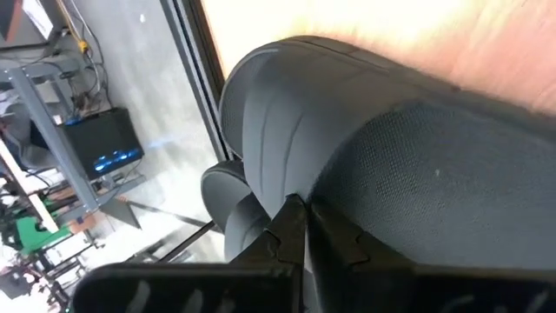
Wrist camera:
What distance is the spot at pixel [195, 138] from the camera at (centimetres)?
About 196.7cm
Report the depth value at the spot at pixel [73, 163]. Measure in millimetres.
About 2233mm
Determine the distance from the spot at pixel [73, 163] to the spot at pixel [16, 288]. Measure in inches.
About 109.3in
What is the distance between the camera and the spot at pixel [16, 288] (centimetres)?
About 362.4cm
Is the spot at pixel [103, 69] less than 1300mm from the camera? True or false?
False
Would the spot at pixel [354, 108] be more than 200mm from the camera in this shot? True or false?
False
